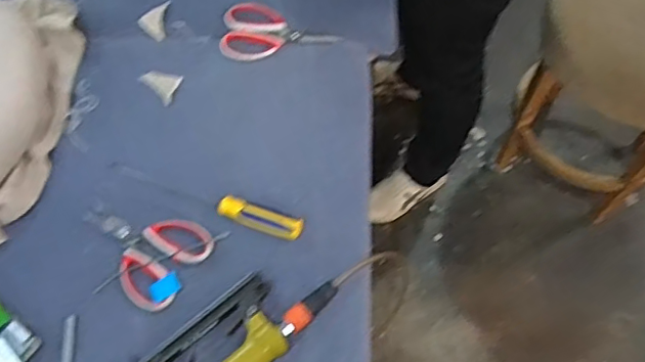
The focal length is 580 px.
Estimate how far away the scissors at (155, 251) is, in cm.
75.4
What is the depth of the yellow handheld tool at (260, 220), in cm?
77.3
